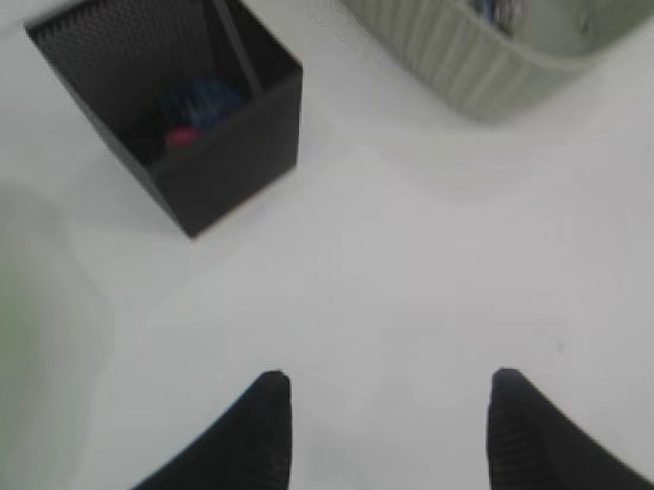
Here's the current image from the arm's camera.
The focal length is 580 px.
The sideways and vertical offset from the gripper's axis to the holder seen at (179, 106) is 3.9 in to the left and 1.6 in up.
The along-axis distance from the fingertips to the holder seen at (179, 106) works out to 7.3 in.
